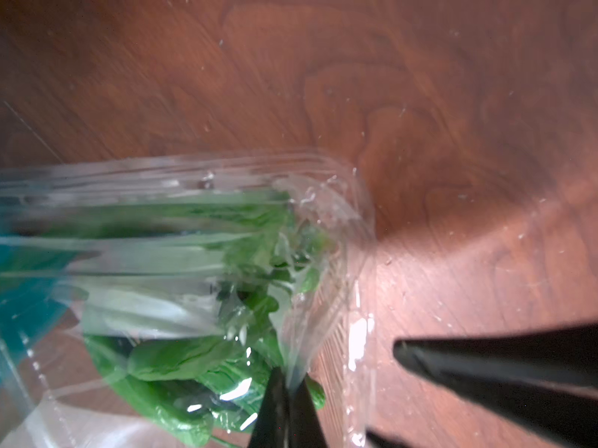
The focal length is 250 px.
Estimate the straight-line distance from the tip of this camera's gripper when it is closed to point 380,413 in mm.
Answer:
117

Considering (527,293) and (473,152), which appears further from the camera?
(527,293)

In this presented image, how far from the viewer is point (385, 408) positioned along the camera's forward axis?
0.553ft

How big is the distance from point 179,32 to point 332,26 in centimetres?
6.4

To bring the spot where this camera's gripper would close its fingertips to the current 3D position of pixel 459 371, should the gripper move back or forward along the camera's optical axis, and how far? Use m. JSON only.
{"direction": "back", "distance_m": 0.025}

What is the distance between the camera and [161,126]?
0.117 meters

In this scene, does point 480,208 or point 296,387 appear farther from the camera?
point 480,208

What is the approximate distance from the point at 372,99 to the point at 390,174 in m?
0.033

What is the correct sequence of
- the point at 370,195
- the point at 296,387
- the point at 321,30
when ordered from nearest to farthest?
the point at 296,387, the point at 321,30, the point at 370,195

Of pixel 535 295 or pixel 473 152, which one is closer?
pixel 473 152

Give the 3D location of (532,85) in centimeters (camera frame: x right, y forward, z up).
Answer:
(9.7, 10.9, 5.4)

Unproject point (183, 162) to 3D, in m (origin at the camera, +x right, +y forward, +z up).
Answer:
(-0.057, 0.122, 0.028)

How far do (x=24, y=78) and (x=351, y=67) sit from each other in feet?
0.489

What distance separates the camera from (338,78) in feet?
0.360

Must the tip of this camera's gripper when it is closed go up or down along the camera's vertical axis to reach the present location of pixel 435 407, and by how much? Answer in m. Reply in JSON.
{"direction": "down", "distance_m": 0.062}

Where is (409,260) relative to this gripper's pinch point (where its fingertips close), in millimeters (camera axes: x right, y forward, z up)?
(61, 40, 34)

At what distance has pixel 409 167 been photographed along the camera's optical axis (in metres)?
0.121

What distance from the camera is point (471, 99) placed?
0.365 feet

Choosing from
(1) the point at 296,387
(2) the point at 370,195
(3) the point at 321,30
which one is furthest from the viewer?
(2) the point at 370,195

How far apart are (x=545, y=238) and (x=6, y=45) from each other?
0.267 metres

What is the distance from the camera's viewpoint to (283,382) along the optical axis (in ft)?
0.267

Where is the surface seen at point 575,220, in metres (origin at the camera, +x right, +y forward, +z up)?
(0.133, 0.126, 0.002)

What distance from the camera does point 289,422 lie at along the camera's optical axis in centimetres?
6.8

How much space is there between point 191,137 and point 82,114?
0.173 ft

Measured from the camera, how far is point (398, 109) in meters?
0.113

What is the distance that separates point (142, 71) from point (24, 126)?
0.223 feet

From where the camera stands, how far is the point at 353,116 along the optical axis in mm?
114
